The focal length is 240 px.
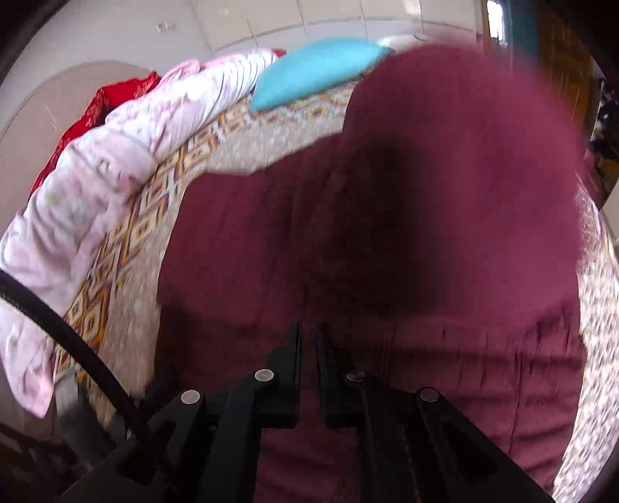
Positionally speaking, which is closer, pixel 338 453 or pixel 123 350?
pixel 338 453

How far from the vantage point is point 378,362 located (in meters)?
0.181

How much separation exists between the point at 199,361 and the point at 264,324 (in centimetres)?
8.8

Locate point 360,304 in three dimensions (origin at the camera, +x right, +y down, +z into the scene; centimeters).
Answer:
(4.6, 3.2, 19.6)

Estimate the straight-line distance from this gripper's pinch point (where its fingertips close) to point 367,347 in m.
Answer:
0.083

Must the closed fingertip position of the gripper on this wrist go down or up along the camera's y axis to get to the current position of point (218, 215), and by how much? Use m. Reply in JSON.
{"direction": "up", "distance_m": 0.092}

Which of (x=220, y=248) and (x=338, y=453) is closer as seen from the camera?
(x=338, y=453)

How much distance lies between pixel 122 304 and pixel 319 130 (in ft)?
1.634

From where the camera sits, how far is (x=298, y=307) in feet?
0.692

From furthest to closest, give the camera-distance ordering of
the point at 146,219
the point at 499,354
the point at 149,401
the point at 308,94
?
1. the point at 308,94
2. the point at 146,219
3. the point at 149,401
4. the point at 499,354

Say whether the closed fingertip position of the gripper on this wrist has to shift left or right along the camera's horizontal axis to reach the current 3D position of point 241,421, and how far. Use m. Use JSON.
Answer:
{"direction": "left", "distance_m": 0.018}

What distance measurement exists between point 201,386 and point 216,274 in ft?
0.398

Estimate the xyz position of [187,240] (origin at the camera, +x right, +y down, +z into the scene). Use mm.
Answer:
(-130, -29, 241)

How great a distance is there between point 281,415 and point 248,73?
3.243 ft

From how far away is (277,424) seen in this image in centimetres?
6.5

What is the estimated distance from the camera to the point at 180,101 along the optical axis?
492 mm

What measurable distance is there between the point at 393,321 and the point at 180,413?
0.565 feet

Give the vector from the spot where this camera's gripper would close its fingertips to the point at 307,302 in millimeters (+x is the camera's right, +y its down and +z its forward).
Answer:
(1, -5, 81)

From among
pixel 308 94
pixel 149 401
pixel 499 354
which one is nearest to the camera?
pixel 499 354

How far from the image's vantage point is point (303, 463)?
0.504 ft

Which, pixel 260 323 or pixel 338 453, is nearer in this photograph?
pixel 338 453

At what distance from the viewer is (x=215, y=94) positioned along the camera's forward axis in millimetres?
578

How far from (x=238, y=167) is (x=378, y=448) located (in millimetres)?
472

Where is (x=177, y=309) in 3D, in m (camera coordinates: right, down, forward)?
(-0.145, 0.049, 0.241)

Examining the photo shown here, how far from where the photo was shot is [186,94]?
50.3 cm

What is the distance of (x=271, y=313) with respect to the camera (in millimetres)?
215

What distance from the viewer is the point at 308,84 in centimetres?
49.8
